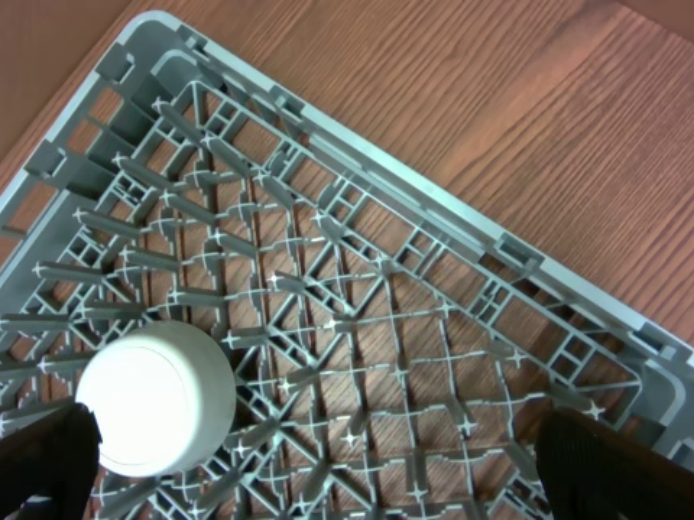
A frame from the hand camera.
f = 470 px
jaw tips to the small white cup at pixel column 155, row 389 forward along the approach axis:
7.4 in
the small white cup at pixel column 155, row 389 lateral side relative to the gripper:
left
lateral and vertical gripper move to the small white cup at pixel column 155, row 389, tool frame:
4.5 in left, 5.8 in down
